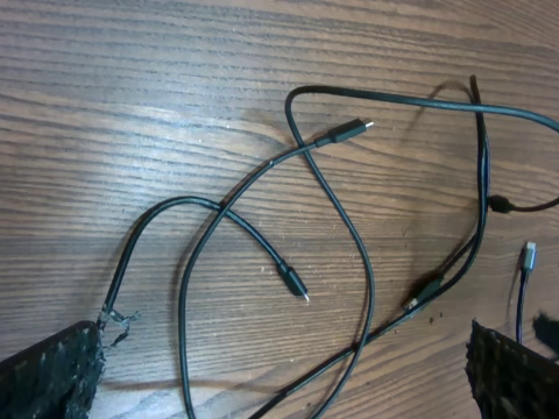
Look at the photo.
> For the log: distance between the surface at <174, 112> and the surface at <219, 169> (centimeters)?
4.2 centimeters
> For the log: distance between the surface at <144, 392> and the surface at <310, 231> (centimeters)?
14.5 centimeters
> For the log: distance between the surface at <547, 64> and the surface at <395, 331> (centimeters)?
31.4 centimeters
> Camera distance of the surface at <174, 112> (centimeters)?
22.0 centimeters
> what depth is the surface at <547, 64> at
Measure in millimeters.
376 millimeters
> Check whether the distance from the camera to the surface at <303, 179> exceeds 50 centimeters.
No
